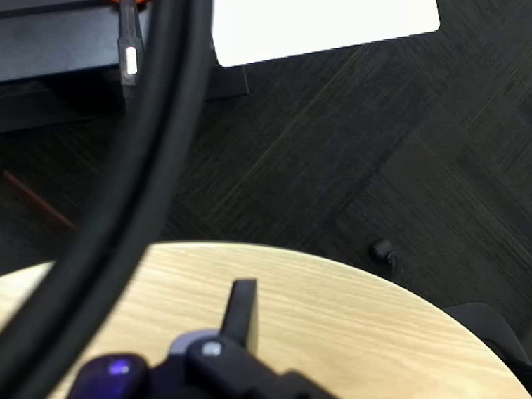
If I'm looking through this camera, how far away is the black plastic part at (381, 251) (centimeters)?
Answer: 127.1 cm
